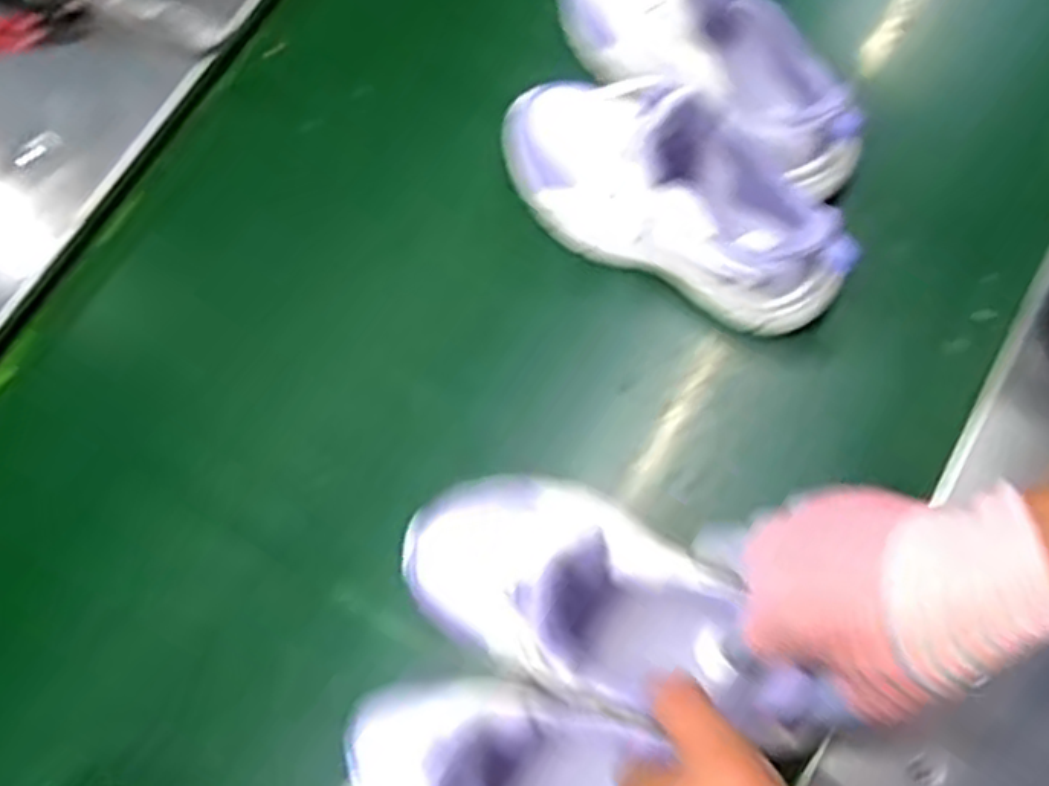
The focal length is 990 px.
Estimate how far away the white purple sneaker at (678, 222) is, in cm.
62.1
